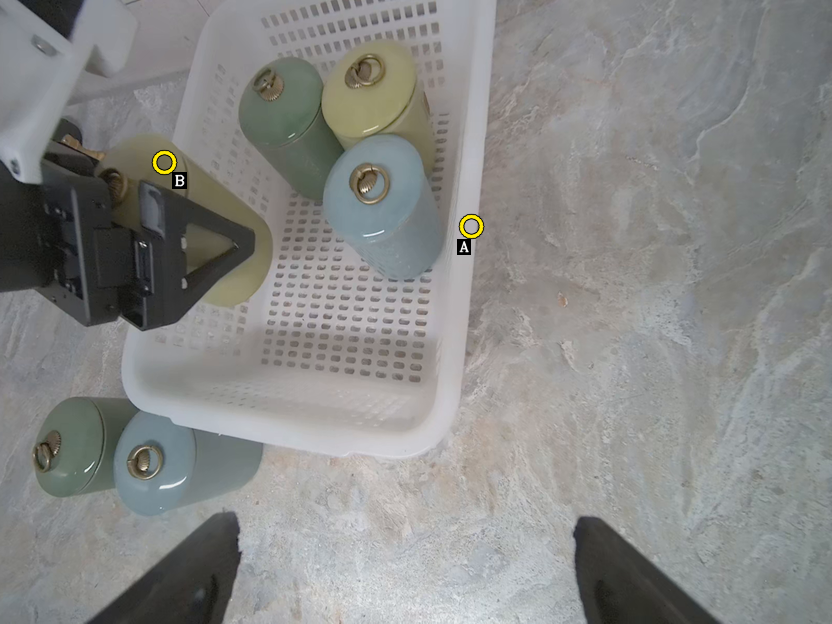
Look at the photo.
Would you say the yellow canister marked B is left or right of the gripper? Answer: Left
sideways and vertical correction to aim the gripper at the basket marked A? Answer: Right 3.9 cm, then up 4.3 cm
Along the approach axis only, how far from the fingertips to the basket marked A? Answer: 15.8 cm
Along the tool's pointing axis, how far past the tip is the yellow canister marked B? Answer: 15.1 cm
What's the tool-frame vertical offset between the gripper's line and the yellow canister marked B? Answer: Up 7.8 cm
